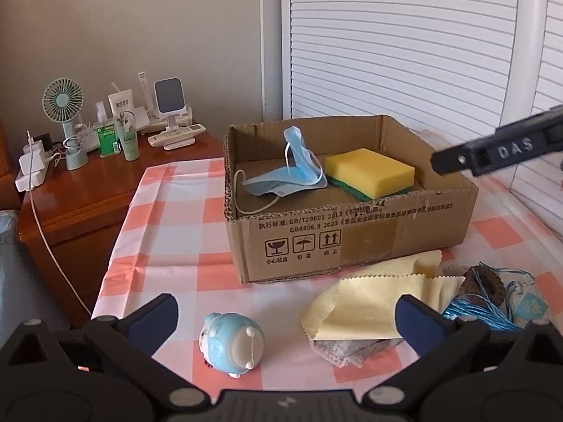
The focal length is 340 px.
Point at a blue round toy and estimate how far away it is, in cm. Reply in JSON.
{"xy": [230, 339], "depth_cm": 21.9}
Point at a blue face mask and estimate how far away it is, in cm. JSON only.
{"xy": [289, 179], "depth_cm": 40.9}
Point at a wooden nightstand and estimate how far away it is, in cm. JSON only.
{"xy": [81, 205], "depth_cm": 54.1}
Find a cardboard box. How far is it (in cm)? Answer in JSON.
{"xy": [322, 230], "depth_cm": 29.2}
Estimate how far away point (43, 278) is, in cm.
54.7
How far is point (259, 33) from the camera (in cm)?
95.1
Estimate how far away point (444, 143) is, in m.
0.591
